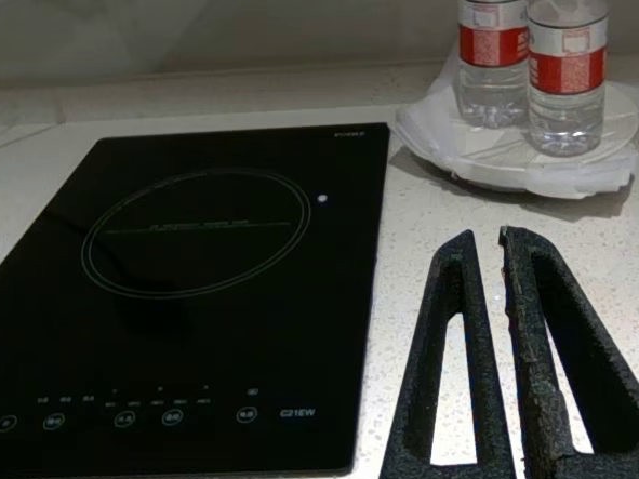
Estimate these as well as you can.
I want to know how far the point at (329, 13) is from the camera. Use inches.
29.1
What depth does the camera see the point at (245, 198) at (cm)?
64.5
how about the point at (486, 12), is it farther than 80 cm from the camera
No
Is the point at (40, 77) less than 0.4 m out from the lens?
No
